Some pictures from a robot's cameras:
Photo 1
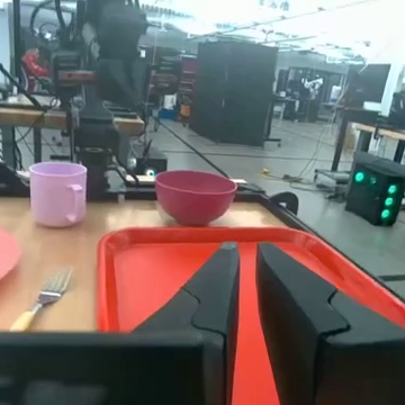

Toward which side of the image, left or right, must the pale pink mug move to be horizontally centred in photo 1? right
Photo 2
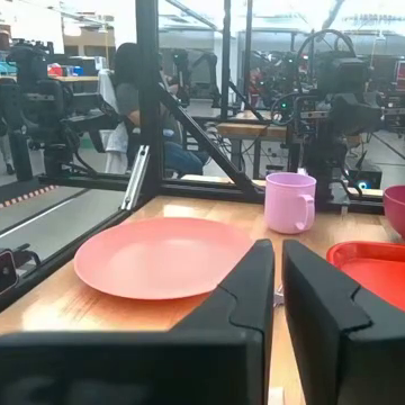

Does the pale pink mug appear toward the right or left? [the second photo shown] right
